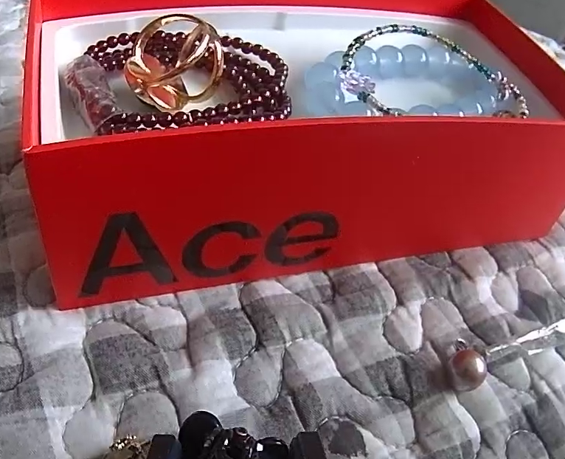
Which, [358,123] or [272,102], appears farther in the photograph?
[272,102]

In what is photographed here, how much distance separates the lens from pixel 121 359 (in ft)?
0.438

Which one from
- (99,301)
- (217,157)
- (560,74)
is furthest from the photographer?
(560,74)

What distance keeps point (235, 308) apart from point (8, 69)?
0.155 metres

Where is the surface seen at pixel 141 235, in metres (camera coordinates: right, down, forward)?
(-0.034, 0.001, 0.130)

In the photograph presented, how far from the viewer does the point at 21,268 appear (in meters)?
0.147

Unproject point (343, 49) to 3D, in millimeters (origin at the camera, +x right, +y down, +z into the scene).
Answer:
(23, -65, 190)

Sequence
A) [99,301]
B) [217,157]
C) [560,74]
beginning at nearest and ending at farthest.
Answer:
[217,157]
[99,301]
[560,74]

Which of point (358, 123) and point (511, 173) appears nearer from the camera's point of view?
point (358, 123)

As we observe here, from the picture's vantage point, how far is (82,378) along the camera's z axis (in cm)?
12.8

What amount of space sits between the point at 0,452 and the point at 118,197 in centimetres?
6.7

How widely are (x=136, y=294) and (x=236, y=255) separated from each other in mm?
30

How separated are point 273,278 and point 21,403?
0.081m

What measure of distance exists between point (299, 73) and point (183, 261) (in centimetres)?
7.6

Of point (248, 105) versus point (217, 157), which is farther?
point (248, 105)

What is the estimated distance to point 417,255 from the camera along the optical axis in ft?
0.588

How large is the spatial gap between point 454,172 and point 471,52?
8.3 cm

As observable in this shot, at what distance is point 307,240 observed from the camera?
0.153 m

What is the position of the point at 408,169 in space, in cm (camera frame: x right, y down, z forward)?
(3.4, -1.7, 14.3)

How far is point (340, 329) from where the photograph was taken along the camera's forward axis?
0.501 feet

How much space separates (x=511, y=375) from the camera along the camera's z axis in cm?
15.2

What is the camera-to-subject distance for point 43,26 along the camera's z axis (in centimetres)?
16.0

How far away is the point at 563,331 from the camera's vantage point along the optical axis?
168 millimetres
